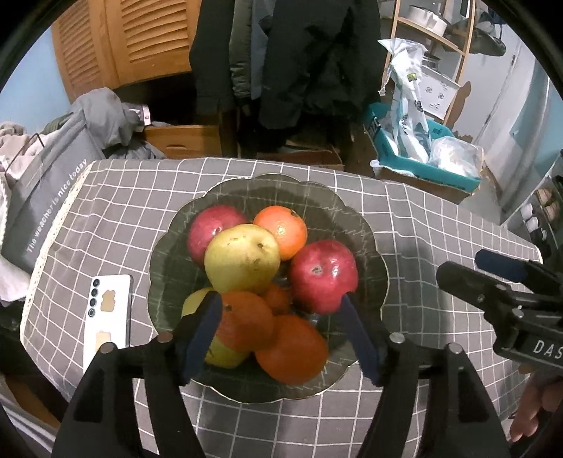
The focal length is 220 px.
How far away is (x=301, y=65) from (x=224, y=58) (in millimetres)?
182

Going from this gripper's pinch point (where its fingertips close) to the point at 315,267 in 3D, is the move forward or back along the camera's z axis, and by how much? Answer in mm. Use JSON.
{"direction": "forward", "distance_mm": 58}

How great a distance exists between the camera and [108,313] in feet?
0.632

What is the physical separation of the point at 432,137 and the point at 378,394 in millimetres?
778

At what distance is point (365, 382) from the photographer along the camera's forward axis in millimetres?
175

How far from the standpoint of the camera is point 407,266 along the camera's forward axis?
232 millimetres

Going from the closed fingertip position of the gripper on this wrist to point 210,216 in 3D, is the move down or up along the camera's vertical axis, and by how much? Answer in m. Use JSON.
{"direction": "up", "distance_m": 0.055}

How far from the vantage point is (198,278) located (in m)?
0.229

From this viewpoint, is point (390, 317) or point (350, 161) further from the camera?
point (350, 161)

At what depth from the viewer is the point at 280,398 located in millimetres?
138

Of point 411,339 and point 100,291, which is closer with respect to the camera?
point 411,339

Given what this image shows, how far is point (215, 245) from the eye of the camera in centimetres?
16.1

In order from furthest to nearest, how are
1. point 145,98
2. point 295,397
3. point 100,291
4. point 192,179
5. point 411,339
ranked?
point 145,98
point 192,179
point 100,291
point 411,339
point 295,397

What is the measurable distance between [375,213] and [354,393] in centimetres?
22.9

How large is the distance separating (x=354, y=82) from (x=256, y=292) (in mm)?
531

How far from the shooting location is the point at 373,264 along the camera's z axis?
0.209 metres

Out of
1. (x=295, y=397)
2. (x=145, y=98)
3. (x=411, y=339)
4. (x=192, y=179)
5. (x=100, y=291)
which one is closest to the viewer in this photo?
(x=295, y=397)

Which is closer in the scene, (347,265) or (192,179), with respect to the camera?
(347,265)

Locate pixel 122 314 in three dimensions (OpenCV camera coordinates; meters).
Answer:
(-0.189, 0.092, 0.197)

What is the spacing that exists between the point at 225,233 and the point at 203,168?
7.47 inches

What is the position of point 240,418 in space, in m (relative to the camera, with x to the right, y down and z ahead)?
(-0.040, 0.180, 0.157)

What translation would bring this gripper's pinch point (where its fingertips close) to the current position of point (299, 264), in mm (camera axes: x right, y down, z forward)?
(18, -10, 66)

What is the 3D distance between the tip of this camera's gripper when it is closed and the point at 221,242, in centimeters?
6.0

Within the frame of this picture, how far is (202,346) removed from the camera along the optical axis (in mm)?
79

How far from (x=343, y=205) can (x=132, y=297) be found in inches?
11.25

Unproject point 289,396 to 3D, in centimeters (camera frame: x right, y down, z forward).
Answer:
(0.7, 12.6, 13.8)

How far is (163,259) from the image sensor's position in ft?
0.672
